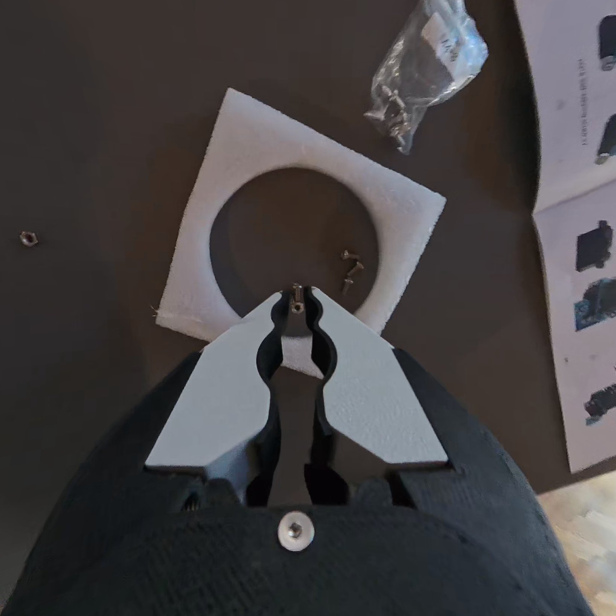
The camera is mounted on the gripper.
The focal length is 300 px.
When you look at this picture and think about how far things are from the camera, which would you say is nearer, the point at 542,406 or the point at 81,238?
point at 81,238

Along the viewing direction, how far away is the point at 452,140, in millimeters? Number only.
167

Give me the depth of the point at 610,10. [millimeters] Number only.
152

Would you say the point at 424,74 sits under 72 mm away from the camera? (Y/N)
N

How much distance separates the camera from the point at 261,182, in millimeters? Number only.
158

